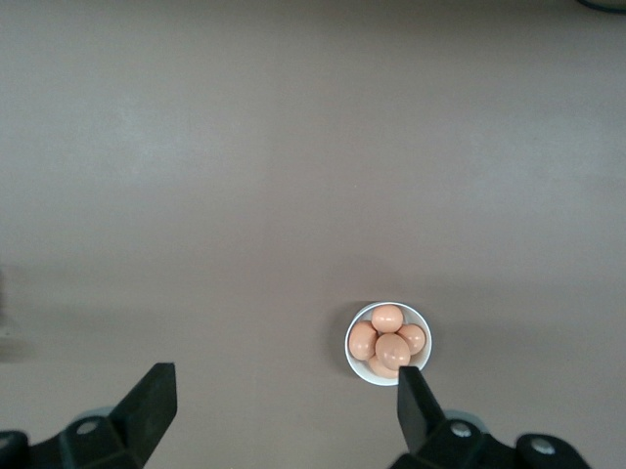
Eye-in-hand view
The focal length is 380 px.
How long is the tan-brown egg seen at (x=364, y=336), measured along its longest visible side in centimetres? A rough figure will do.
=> 5 cm
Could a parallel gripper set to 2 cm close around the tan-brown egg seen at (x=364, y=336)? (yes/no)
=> no
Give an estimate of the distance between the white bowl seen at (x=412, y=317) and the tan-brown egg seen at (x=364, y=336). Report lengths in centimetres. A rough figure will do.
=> 8 cm
